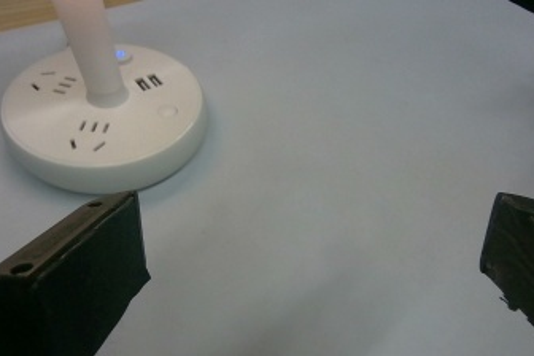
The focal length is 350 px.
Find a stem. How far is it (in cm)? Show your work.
Position in the image: (94, 54)
Edge pixels: (75, 56), (112, 42)
Apparent size = √((112 − 75)² + (56 − 42)²) = 40 px
Physical size ≈ 2.1 cm
Depth = focal length × physical size ÷ apparent size = 350 × 2.1 ÷ 40 = 18.4 cm
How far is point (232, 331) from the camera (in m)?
0.174
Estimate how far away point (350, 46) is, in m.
0.346
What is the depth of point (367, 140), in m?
0.270
